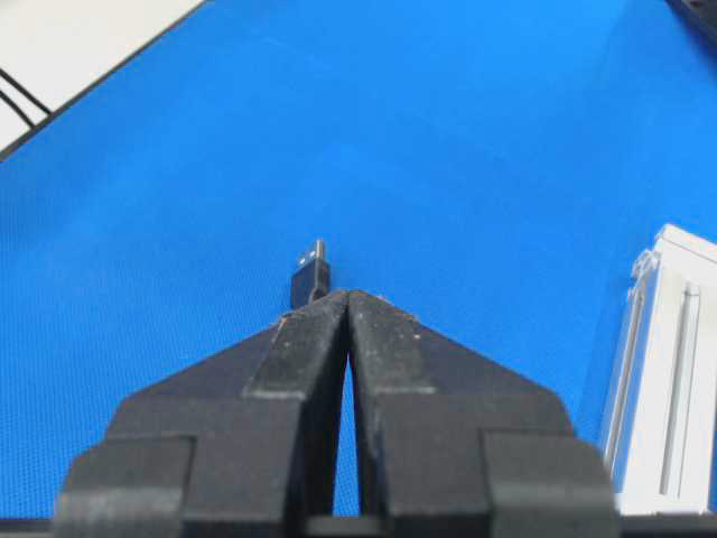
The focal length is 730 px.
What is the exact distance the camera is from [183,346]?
258mm

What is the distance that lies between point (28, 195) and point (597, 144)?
284 mm

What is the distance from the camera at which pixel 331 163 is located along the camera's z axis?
337 millimetres

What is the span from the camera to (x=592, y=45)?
462 mm

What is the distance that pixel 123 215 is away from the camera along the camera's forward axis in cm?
29.0

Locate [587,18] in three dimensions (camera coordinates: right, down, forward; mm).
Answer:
(156, -174, 485)

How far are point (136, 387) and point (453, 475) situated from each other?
18.6 centimetres

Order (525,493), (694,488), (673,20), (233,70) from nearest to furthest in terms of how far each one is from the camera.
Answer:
(525,493), (694,488), (233,70), (673,20)

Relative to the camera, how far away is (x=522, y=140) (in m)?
0.381

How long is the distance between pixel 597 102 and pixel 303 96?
0.176 metres

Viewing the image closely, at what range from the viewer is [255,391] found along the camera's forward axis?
0.318 feet

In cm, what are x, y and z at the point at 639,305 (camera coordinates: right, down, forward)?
(12.0, 1.1, 30.6)

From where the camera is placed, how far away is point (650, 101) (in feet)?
1.427

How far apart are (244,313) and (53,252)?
0.075 meters

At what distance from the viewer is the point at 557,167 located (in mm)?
373

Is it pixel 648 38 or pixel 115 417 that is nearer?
pixel 115 417

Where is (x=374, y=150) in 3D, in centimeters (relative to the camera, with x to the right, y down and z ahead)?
(1.0, -6.2, 35.0)

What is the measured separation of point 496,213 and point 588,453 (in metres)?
0.268

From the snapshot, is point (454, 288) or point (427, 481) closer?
point (427, 481)

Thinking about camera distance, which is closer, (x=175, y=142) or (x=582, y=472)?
(x=582, y=472)

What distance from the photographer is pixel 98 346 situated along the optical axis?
250mm

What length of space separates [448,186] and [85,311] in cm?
17.3

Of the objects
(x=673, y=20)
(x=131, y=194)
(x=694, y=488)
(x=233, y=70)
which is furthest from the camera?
(x=673, y=20)
